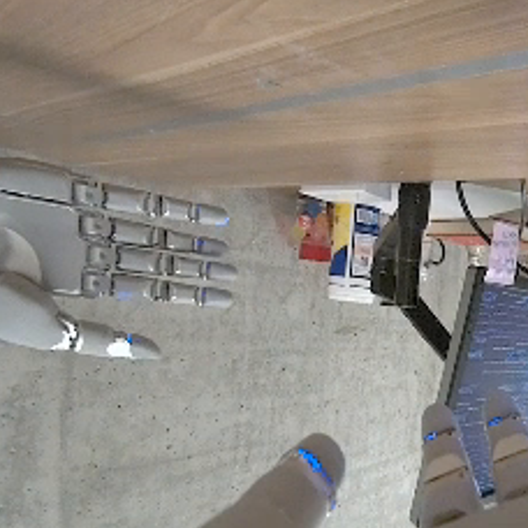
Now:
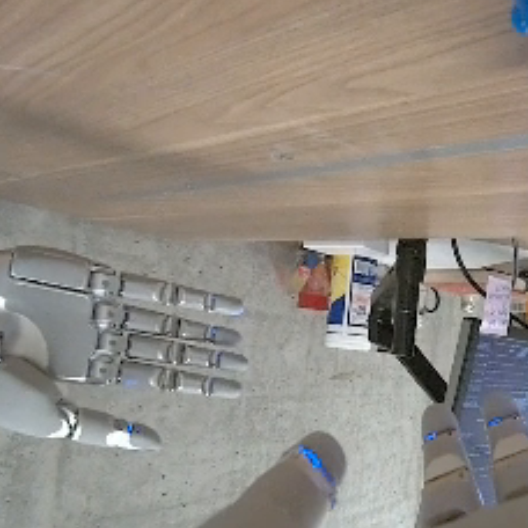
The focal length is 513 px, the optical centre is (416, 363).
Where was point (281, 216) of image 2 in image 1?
[275, 157]
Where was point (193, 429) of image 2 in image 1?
[196, 382]
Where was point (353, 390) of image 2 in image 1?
[357, 344]
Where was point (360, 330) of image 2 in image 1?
[362, 281]
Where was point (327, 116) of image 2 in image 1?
[314, 31]
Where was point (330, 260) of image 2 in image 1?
[331, 208]
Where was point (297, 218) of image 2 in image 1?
[293, 160]
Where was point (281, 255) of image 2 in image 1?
[280, 204]
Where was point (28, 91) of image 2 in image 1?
out of view
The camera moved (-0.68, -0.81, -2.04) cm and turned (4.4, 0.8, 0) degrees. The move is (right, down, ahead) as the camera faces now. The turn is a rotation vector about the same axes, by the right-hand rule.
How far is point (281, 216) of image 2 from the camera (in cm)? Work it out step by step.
In image 1: (275, 157)
Lens distortion: small, but non-square pixels can throw off triangulation
Depth ≈ 66.8 cm
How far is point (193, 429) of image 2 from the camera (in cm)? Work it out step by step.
In image 1: (196, 382)
Lens distortion: small, but non-square pixels can throw off triangulation
Depth ≈ 111.0 cm
